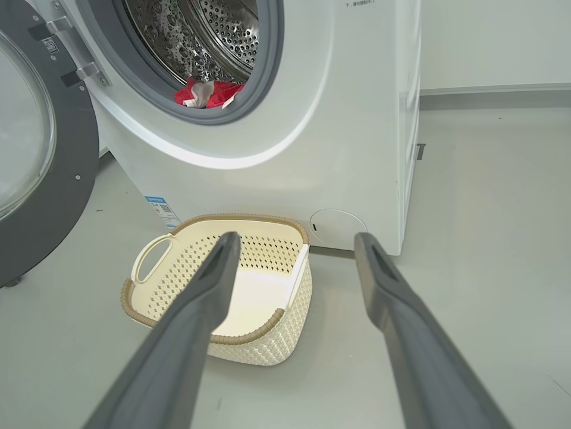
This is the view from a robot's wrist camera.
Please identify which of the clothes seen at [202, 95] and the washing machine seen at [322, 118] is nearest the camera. The washing machine
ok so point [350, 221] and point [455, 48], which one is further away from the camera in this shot Point [455, 48]
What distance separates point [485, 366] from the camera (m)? About 0.392 meters
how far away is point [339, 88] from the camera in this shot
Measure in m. About 0.379 meters
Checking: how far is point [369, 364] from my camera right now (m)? About 0.434 meters
